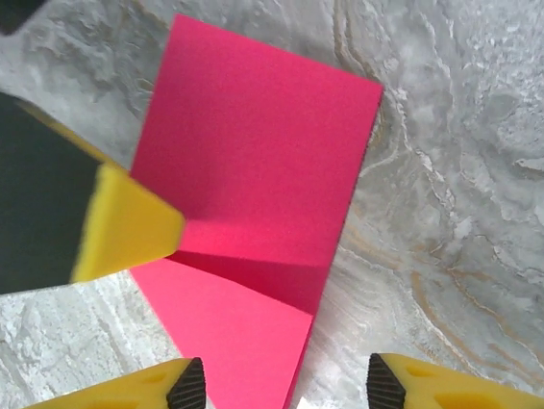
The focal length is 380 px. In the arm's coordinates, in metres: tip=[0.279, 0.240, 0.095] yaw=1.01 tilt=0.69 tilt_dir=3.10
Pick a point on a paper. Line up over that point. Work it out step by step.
Paper: pixel (256, 132)
Where the gripper would land: (355, 333)
Gap right in the image ≈ -0.033 m
Gap up in the image ≈ 0.088 m
Image right, in the arm's axes = (cos(yaw), sin(yaw)) = (cos(1.01), sin(1.01)) = (0.532, 0.847)
Image up, in the arm's axes = (-sin(yaw), cos(yaw)) = (-0.847, 0.532)
Move = gap right × image right + gap up × image up = -0.033 × (0.532, 0.847) + 0.088 × (-0.847, 0.532) = (-0.092, 0.019) m
Goal = tip + move = (0.279, 0.240) + (-0.092, 0.019) = (0.187, 0.259) m
Distance to move = √((-0.092)² + 0.019²) = 0.094 m
Already lined up (within 0.02 m)? 0.094 ≥ 0.02, so no
